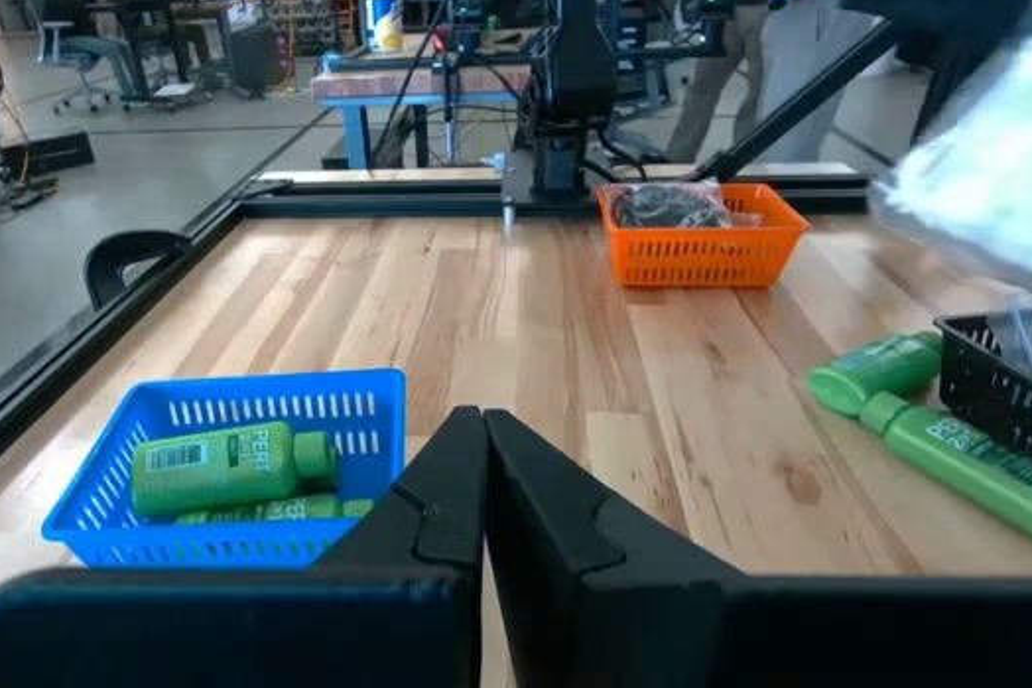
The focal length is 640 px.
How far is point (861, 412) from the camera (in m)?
0.38
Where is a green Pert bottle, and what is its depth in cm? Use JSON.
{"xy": [227, 468], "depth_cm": 31.6}
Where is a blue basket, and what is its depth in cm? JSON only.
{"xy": [345, 403], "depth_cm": 36.2}
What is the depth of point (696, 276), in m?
0.53
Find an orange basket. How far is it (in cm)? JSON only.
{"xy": [660, 255], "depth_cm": 52.2}
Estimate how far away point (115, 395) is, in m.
0.46
